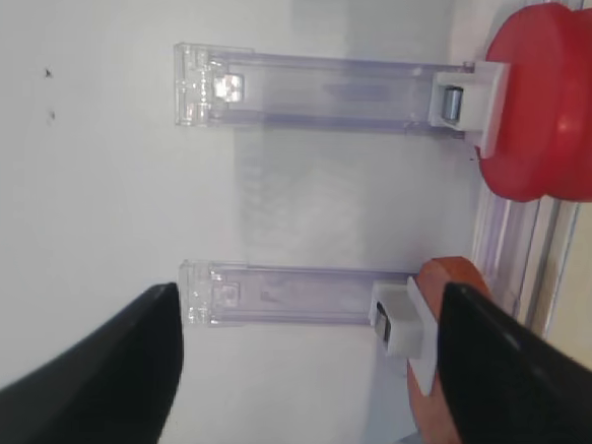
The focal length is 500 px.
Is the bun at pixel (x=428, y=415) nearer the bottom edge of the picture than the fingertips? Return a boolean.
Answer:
True.
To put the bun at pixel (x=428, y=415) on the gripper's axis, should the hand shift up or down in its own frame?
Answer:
Move down.
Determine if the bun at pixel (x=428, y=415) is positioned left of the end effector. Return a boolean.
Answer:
False
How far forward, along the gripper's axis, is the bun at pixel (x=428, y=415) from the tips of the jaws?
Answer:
Looks like 3.0 in.
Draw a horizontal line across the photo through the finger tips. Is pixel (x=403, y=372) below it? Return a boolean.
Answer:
True.
